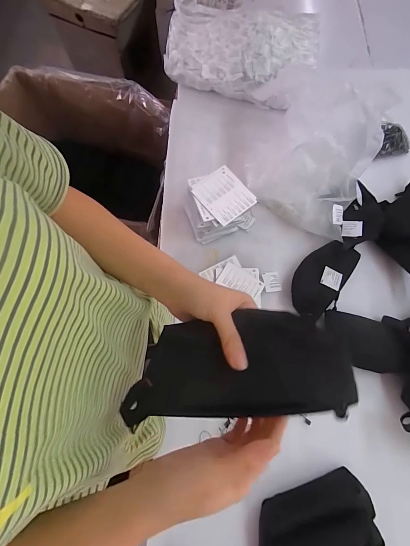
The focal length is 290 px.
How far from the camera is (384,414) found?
55.7 centimetres

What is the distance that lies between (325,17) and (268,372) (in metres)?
1.601

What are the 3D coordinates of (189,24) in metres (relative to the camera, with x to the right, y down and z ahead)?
(-0.042, -0.720, 0.775)

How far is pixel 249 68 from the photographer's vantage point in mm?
684

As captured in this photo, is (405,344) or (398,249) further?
(398,249)

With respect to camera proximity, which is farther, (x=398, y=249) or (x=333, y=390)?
(x=398, y=249)

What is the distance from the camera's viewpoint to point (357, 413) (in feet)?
1.826

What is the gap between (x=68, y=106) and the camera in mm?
1048

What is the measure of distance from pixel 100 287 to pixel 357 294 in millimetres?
534

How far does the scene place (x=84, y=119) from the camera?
1090 mm

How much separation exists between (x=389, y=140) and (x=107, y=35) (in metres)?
1.396

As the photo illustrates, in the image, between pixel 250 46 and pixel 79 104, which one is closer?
pixel 250 46

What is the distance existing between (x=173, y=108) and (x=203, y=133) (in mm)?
114

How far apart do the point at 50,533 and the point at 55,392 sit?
11.3 centimetres

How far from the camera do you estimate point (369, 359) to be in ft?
1.833

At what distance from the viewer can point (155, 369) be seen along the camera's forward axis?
0.294m

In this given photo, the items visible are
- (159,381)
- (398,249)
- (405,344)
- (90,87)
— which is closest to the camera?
(159,381)

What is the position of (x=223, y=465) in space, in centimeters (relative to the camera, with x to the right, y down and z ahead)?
(1.7, 14.8, 24.8)

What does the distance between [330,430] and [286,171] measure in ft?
1.663

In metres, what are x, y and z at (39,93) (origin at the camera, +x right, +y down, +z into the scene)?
(-0.567, -0.633, 1.009)

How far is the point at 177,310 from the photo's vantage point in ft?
1.081

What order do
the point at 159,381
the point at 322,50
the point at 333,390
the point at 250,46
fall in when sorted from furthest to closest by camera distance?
the point at 322,50, the point at 250,46, the point at 159,381, the point at 333,390

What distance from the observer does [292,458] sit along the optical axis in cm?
54.2
